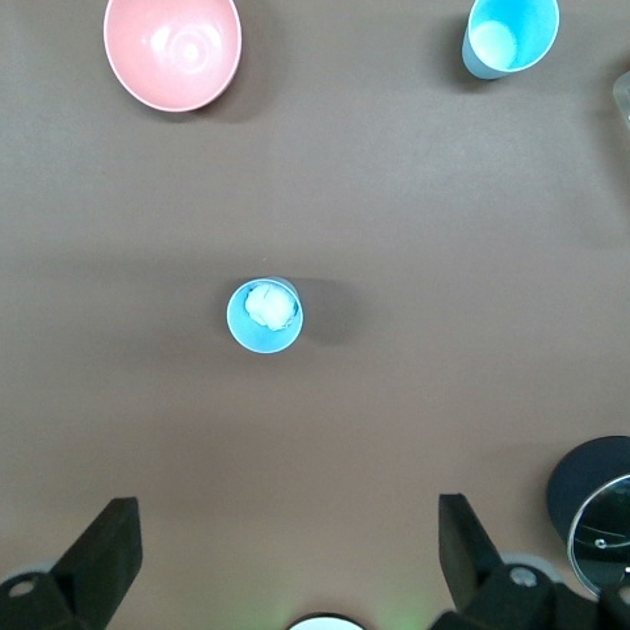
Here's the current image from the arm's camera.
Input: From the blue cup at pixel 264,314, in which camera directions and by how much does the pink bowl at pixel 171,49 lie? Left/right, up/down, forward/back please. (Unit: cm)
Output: 9.2 to the left, 27.5 up, 4.8 back
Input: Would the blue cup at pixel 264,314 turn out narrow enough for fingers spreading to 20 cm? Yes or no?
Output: yes
